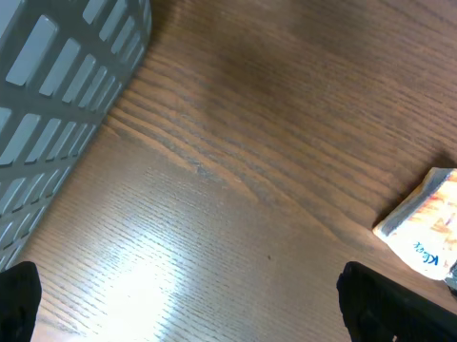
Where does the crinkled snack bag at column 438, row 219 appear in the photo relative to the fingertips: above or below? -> above
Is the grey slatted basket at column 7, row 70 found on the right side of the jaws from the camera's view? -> no
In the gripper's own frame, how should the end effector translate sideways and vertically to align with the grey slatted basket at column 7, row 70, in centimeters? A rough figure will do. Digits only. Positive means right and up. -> (-7, 6)
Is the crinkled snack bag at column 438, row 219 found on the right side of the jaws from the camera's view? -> yes
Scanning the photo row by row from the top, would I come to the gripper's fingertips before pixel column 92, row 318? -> yes
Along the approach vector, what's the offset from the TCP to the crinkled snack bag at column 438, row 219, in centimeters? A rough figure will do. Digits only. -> 12
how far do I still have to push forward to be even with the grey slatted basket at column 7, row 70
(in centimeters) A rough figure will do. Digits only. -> 5
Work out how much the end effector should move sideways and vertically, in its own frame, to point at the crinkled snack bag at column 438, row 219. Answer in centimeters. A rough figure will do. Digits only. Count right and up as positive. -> (19, -6)
